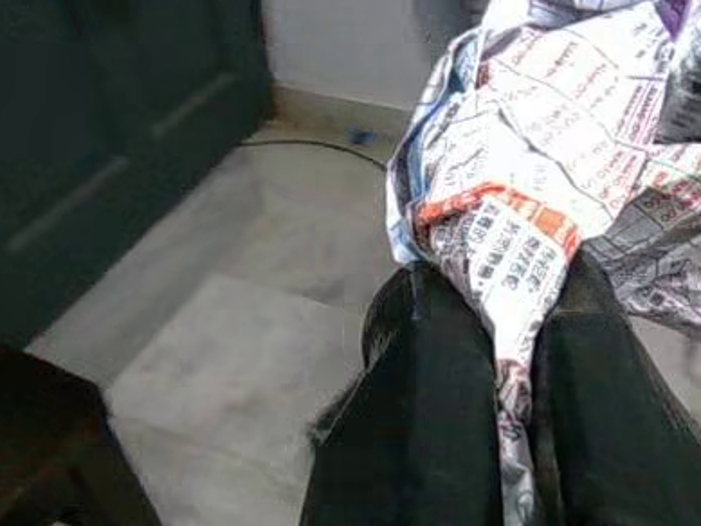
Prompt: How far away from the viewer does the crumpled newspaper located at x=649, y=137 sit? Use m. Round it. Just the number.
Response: 0.09

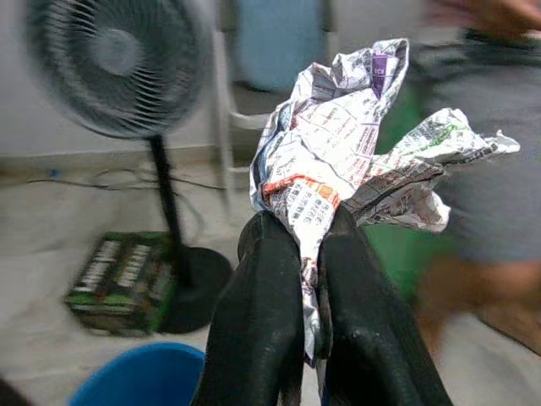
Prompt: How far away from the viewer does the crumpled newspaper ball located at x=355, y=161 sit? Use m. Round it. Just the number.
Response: 0.10

